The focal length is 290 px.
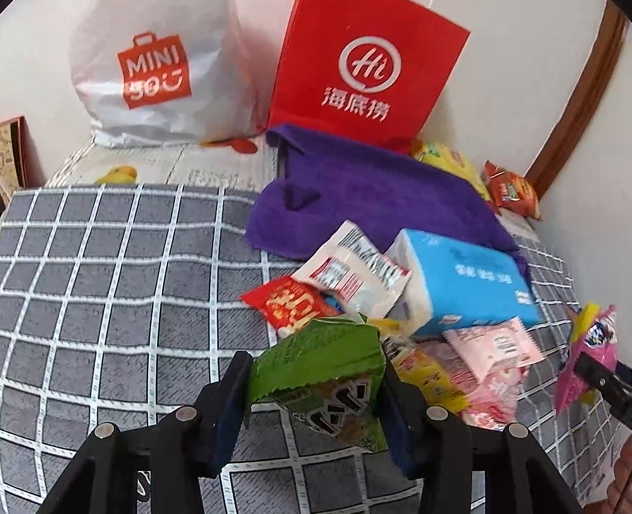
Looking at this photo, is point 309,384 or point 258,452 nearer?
point 309,384

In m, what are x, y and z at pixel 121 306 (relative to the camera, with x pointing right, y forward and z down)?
(-0.143, 0.174, 0.033)

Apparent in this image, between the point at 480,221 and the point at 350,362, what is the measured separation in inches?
15.97

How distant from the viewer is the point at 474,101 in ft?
1.58

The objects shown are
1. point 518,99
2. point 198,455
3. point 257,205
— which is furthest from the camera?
point 518,99

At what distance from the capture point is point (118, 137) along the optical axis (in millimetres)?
299

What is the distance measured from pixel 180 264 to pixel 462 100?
23.54 inches

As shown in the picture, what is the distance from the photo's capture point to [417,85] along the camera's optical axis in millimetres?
340

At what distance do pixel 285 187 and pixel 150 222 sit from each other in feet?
0.42

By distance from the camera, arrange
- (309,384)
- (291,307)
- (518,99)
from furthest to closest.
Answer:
(518,99) → (291,307) → (309,384)

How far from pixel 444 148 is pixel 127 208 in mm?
523

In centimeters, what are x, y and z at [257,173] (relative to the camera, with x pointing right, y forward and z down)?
(-7.0, 33.3, -10.2)

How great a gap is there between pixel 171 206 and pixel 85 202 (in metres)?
0.10

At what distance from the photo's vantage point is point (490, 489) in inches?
1.87

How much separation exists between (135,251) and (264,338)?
5.21 inches

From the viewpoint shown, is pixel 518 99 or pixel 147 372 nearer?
pixel 147 372

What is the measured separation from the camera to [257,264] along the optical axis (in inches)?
9.35

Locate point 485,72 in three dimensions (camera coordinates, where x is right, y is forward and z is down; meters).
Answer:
(0.351, 0.429, -0.395)

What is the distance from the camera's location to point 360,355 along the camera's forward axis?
8.4cm

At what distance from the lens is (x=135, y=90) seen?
0.26 meters

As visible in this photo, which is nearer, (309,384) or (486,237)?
(309,384)

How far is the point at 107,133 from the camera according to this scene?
0.29 metres

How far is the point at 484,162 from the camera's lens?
596mm
